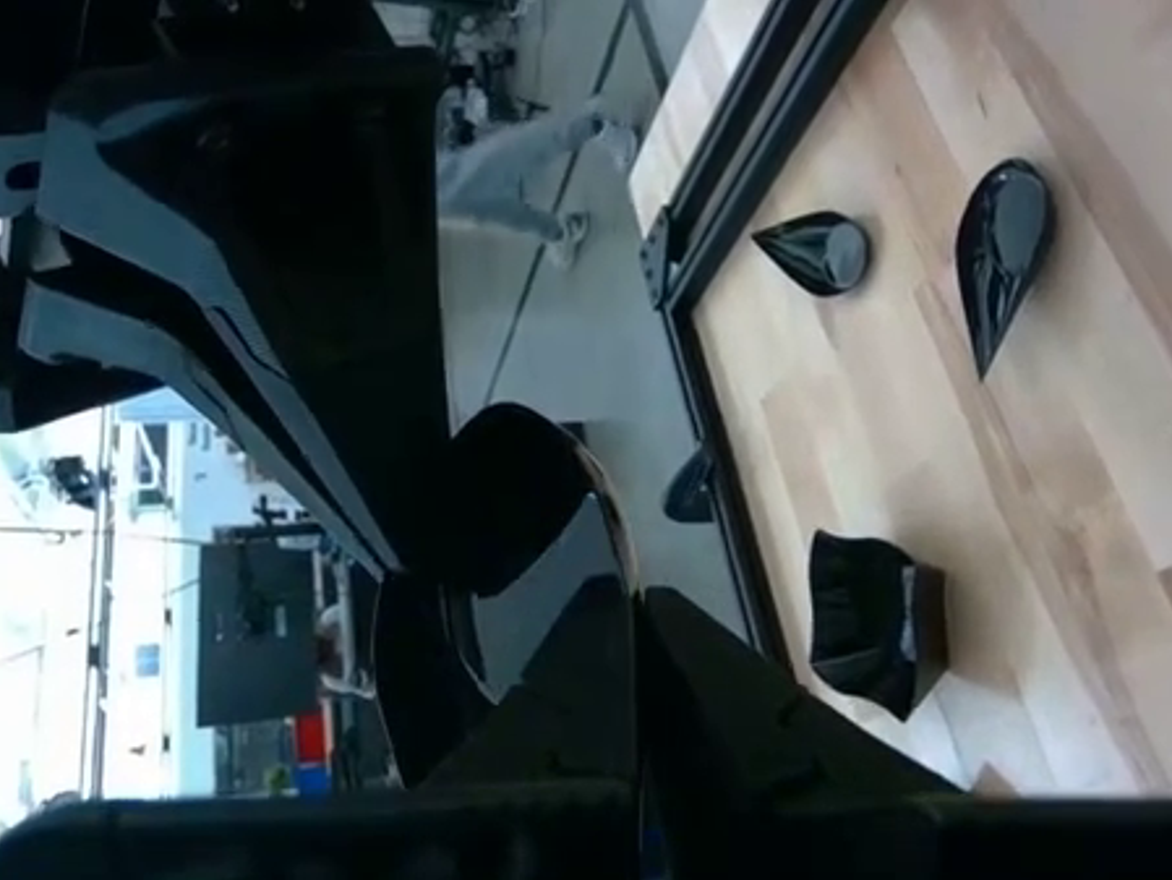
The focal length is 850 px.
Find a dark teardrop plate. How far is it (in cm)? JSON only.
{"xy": [1006, 238], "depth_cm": 37.1}
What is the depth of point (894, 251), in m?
0.457
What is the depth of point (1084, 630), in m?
0.355
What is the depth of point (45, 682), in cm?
398.4
